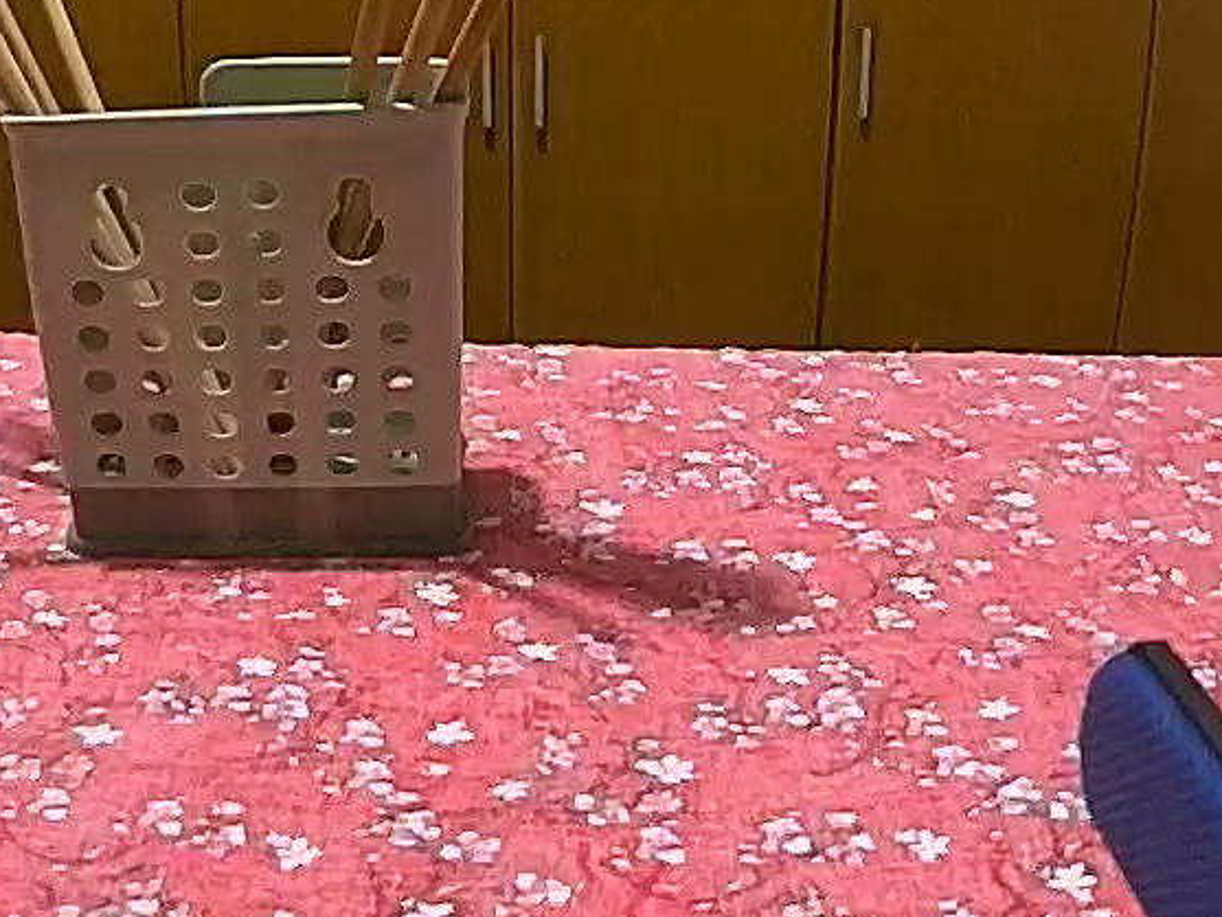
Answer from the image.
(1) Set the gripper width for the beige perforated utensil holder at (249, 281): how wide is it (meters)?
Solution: 0.125 m
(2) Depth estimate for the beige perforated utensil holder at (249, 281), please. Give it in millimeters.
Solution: 379 mm
